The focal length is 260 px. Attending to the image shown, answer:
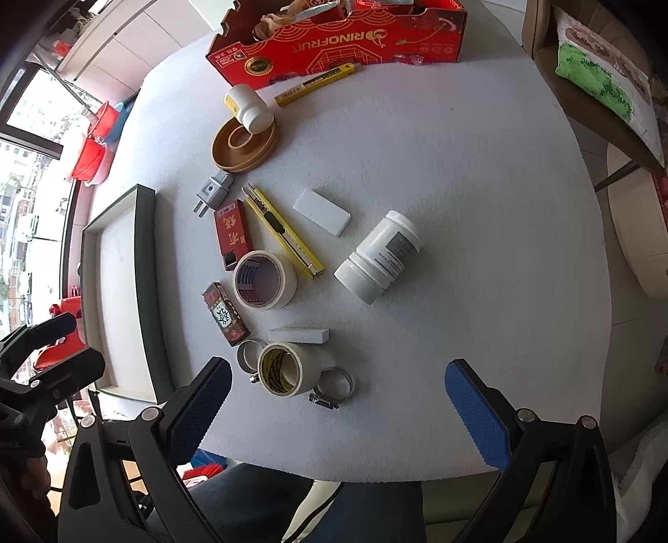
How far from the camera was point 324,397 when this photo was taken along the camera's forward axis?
21.6cm

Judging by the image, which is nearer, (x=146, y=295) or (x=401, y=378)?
(x=401, y=378)

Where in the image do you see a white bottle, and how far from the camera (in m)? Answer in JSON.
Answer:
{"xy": [378, 257], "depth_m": 0.184}

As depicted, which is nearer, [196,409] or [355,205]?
[196,409]

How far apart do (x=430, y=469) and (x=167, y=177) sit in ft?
1.566

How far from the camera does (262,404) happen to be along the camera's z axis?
24.0 cm

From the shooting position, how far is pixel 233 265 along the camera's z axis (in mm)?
238

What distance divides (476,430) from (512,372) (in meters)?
0.166

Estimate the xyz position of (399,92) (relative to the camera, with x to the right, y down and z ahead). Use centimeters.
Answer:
(6.7, -20.7, 21.4)

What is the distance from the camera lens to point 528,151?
185 mm

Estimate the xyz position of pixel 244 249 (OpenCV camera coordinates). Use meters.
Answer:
(-0.089, -0.035, 0.235)

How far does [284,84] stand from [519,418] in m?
0.365

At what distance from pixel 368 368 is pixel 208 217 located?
0.231m

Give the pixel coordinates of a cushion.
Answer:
[606,75]

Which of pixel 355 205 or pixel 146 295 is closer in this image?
pixel 355 205

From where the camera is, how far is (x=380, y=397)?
0.215 m

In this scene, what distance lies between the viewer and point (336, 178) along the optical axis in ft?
0.744

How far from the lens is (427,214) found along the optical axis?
209mm

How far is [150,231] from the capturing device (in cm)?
26.6
